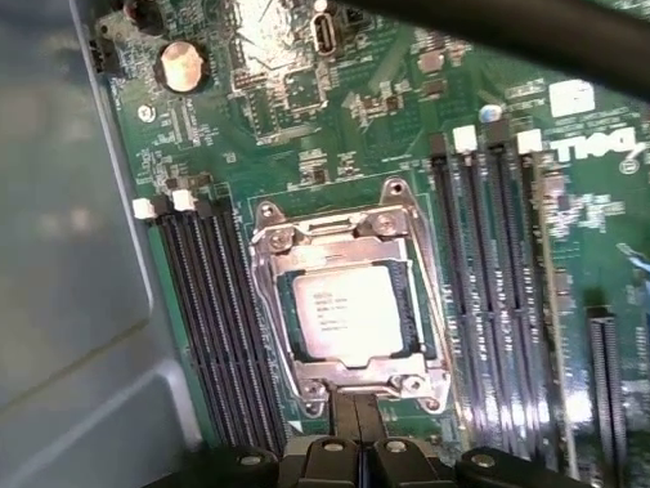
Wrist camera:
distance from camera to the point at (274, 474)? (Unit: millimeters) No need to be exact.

99 mm

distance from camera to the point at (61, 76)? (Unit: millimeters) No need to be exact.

205 mm

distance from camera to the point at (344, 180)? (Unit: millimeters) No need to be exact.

208 mm

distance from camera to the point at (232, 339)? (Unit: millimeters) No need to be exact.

237 mm

